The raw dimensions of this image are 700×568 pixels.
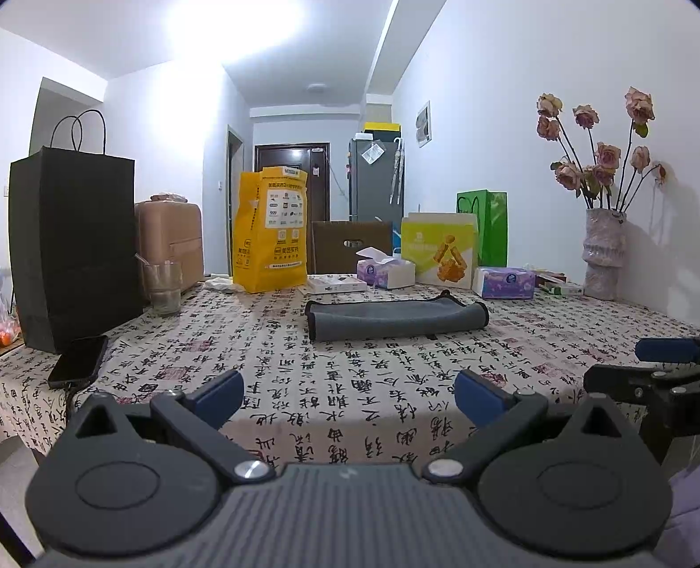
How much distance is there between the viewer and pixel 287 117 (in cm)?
469.0

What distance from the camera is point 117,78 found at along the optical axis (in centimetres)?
242.2

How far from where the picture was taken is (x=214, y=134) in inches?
118.25

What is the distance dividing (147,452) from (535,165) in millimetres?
1444

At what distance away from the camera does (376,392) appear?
1.083 feet

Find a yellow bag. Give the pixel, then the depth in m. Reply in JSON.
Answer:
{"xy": [269, 234], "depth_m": 0.773}

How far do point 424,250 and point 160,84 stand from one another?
131.14 inches

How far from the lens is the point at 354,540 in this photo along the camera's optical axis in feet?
0.131

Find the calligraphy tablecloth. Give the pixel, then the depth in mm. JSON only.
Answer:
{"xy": [378, 395], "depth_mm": 322}

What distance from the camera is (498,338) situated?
473mm

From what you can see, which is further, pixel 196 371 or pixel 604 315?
pixel 604 315

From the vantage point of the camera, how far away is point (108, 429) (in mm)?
71

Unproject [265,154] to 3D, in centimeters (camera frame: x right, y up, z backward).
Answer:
(-134.0, 205.6, -485.4)

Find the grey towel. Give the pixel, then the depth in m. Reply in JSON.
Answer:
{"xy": [398, 320], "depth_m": 0.489}

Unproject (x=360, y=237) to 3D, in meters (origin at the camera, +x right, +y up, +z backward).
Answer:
(0.053, 0.225, -1.602)

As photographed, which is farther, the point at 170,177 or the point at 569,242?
the point at 170,177

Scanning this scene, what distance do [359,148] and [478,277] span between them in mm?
2969

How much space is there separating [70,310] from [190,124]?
2974mm

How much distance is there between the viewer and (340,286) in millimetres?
789

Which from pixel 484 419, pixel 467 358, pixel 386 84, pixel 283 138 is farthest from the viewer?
pixel 283 138
